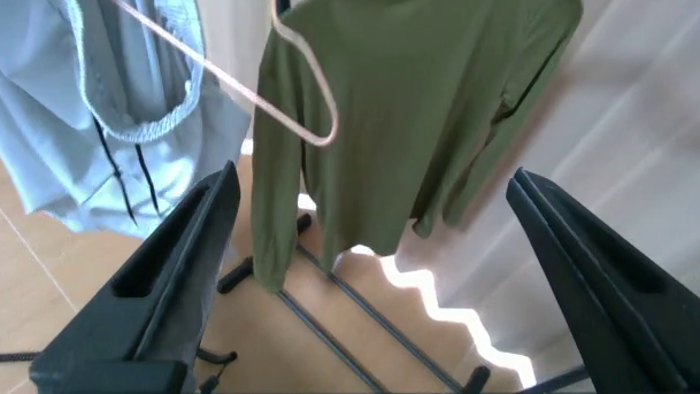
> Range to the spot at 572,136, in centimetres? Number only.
60.4
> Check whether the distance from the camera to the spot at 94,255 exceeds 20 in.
yes
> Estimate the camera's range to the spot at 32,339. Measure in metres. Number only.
0.991
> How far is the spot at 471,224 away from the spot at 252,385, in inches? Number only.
26.8
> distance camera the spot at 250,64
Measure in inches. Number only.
43.7
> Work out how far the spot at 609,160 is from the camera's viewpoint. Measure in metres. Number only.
0.596
